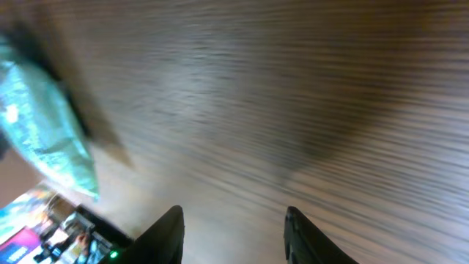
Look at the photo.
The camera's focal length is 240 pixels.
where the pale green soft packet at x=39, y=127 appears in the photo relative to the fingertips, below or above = above
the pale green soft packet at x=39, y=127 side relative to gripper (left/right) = left
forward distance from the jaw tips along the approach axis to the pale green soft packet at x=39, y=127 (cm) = 7.9
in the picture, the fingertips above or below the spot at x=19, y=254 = above
